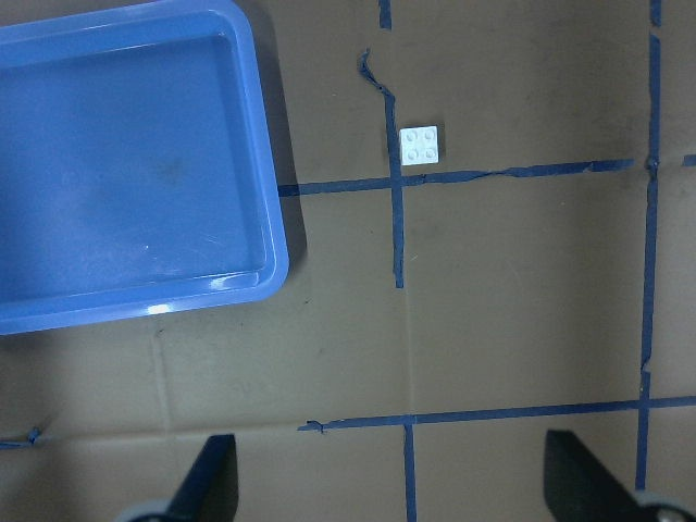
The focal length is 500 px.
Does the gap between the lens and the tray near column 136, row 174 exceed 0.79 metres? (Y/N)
N.
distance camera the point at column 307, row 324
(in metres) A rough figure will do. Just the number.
0.50
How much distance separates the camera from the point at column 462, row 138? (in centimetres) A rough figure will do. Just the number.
46
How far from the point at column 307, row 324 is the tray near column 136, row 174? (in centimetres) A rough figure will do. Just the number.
22
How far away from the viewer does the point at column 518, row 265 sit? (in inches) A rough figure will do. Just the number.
19
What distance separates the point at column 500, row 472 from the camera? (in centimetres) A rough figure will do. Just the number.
52
